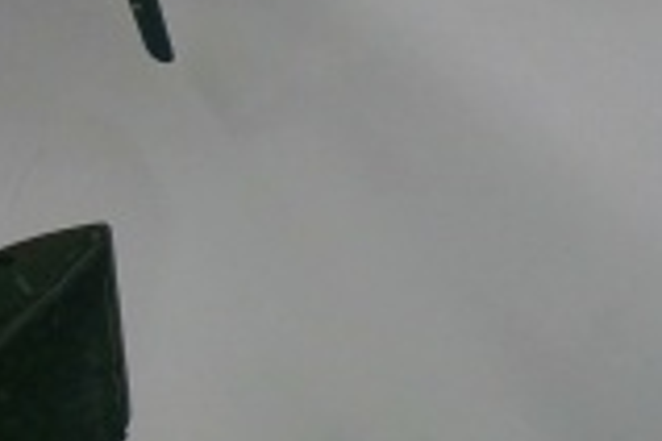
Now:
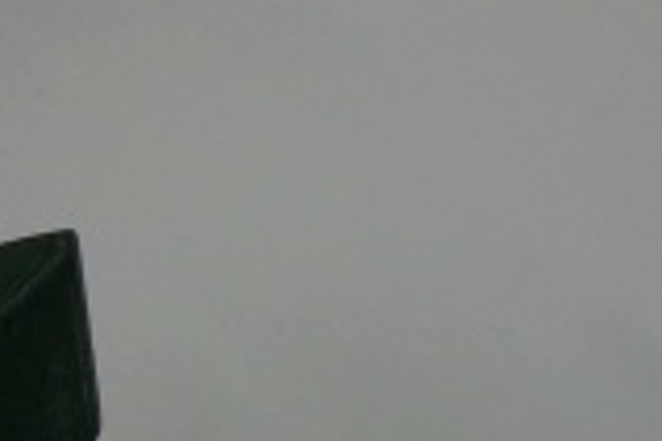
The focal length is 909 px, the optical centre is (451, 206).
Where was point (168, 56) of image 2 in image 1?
[433, 304]
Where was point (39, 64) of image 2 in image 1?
[269, 305]
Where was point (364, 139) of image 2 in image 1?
out of view
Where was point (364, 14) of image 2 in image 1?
out of view
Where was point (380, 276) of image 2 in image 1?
out of view
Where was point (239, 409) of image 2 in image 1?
out of view
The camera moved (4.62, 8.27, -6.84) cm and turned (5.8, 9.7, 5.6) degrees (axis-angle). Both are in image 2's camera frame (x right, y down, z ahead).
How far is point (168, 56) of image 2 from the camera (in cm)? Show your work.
In image 1: (433, 304)
Lens distortion: small
Corrected for the turn = (433, 304) rotated by (-5.8, -9.7, -5.6) degrees = (290, 410)
Shift in y = 410 - 56 = 354 px
Pixels from centre = 410 - 206 = 204 px
Depth = (focal length · move down - pixels from centre · move ahead) / shift = (909 · 8.27 - 204 · (-6.84)) / 354 = (7517.43 - (-1395.36)) / 354 = 8912.79 / 354 = 25.2 cm
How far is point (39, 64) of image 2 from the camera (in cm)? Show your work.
In image 1: (269, 305)
Lens distortion: small
Corrected for the turn = (269, 305) rotated by (-5.8, -9.7, -5.6) degrees = (113, 433)
Shift in y = 433 - 64 = 369 px
Pixels from centre = 433 - 206 = 227 px
Depth = (focal length · move down - pixels from centre · move ahead) / shift = (909 · 8.27 - 227 · (-6.84)) / 369 = (7517.43 - (-1552.68)) / 369 = 9070.11 / 369 = 24.6 cm
